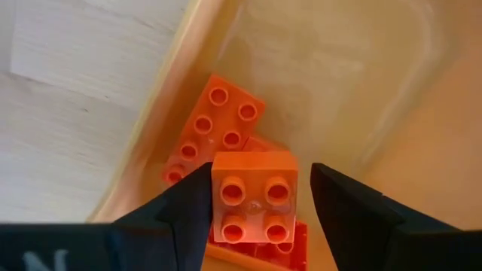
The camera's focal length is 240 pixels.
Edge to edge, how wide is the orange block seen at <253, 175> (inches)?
1.2 inches
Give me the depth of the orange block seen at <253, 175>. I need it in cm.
8.9 centimeters
